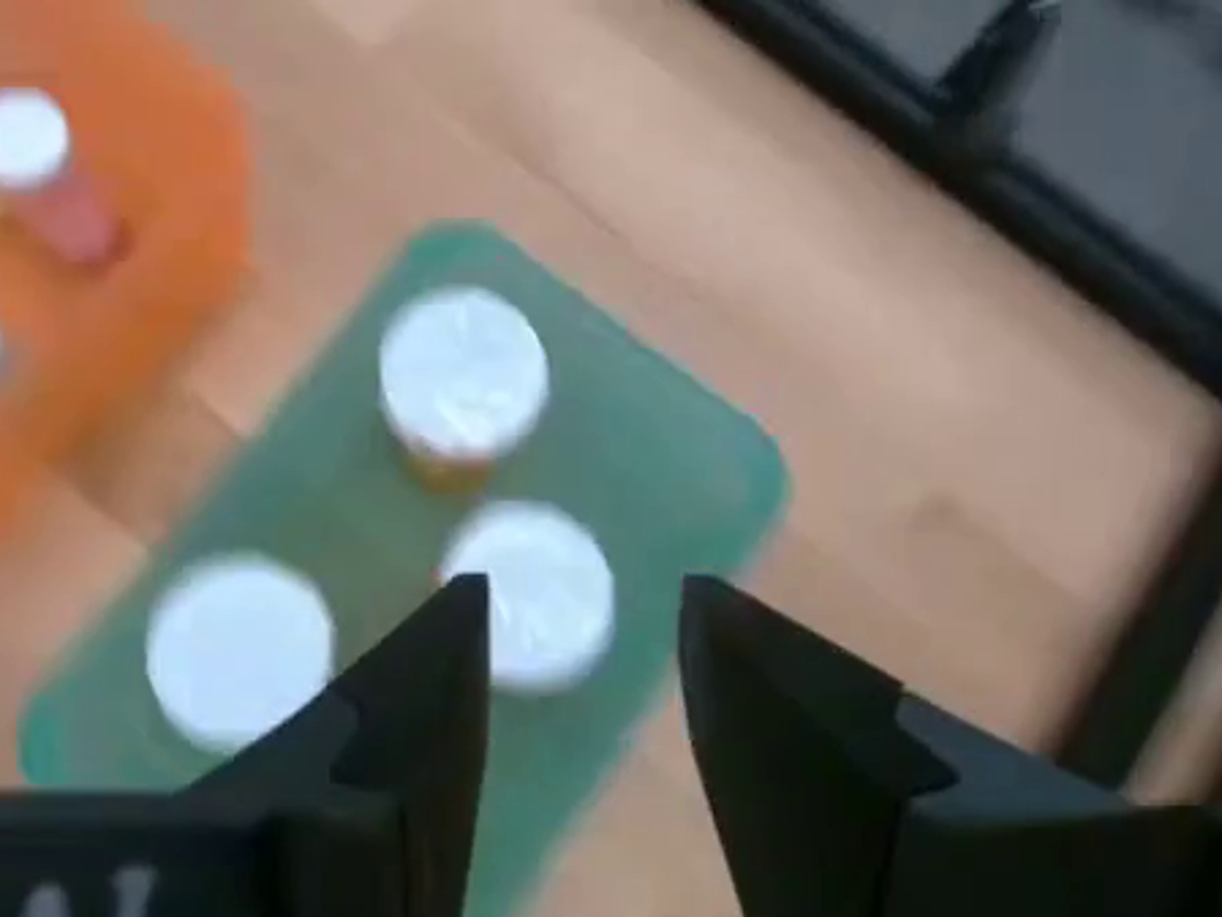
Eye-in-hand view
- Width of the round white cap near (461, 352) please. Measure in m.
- 0.047 m.
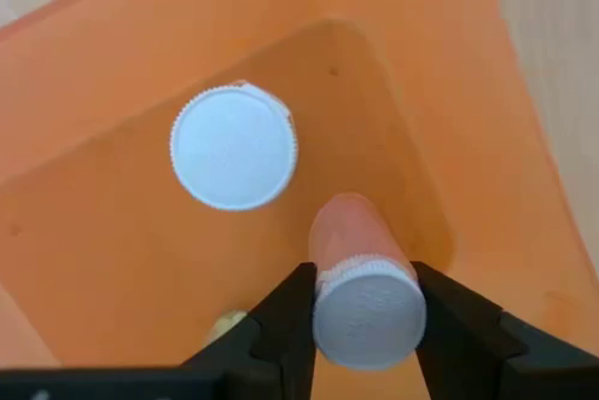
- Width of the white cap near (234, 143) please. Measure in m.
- 0.026 m.
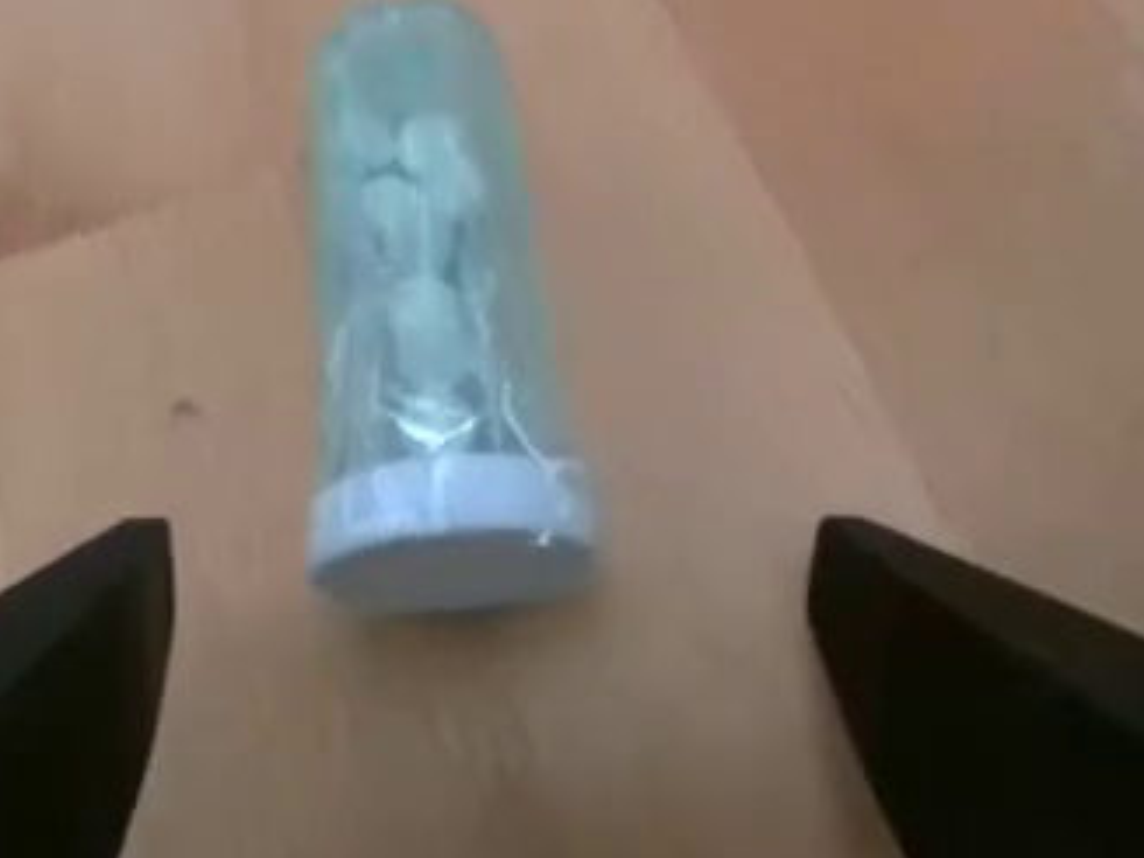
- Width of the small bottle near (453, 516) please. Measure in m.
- 0.023 m.
